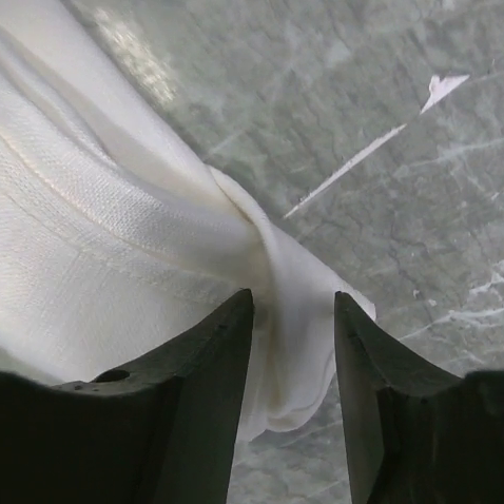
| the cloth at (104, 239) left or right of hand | left |
